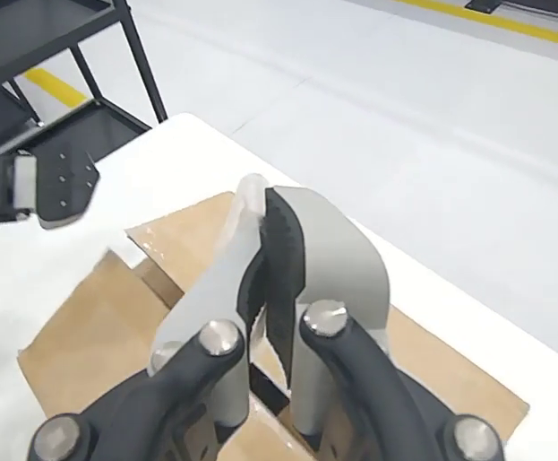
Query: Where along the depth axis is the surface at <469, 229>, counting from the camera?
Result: About 1.23 m.
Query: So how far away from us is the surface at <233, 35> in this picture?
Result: About 1.97 m.
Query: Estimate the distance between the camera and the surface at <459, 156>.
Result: About 1.40 m.
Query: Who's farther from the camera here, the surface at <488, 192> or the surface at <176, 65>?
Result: The surface at <176, 65>.
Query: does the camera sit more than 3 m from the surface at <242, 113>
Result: No.
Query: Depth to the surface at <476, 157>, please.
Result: About 1.39 m.
